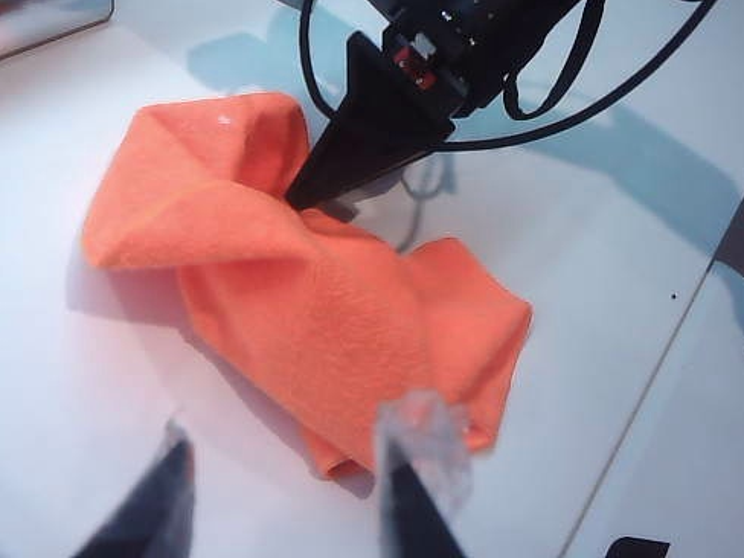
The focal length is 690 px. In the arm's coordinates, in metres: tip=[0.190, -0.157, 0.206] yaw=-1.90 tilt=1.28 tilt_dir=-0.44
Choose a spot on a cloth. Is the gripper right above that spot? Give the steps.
Cloth: pixel (337, 322)
Where the gripper would land: below the picture
Gap right in the picture ≈ 0.048 m
Gap up in the picture ≈ 0.104 m
Picture right, in the arm's axes = (cos(yaw), sin(yaw)) = (cos(-1.90), sin(-1.90)) = (-0.323, -0.946)
Picture up, in the arm's axes = (-sin(yaw), cos(yaw)) = (0.946, -0.323)
Move = gap right × picture right + gap up × picture up = 0.048 × (-0.323, -0.946) + 0.104 × (0.946, -0.323) = (0.083, -0.079) m
Target = tip + move = (0.190, -0.157) + (0.083, -0.079) = (0.273, -0.236) m
Length of the move = √(0.083² + (-0.079)²) = 0.115 m
Lined up (within 0.02 m)? 0.115 ≥ 0.02, so no
